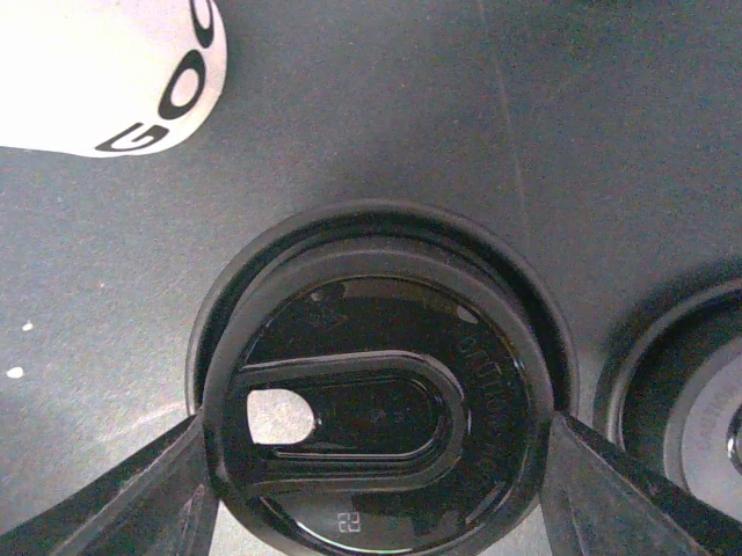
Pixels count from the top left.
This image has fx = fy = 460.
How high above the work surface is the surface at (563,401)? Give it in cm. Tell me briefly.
Its height is 4.3 cm.

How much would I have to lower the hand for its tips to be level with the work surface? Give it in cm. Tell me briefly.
The tips are 5.1 cm up.

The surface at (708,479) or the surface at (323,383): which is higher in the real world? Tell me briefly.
It's the surface at (323,383).

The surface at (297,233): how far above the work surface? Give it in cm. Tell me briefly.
Its height is 4.8 cm.

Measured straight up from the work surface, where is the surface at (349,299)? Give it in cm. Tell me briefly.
Its height is 5.8 cm.

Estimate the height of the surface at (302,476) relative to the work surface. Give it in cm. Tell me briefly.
Its height is 5.9 cm.

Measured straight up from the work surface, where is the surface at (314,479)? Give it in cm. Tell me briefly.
It's 5.9 cm up.

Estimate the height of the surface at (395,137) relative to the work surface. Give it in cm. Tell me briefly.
Its height is 0.0 cm.

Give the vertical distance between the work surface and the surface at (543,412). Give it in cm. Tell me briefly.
Its height is 5.6 cm.

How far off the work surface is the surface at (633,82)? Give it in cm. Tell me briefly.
It's 0.0 cm up.

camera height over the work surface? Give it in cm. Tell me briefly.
It's 14.2 cm up.

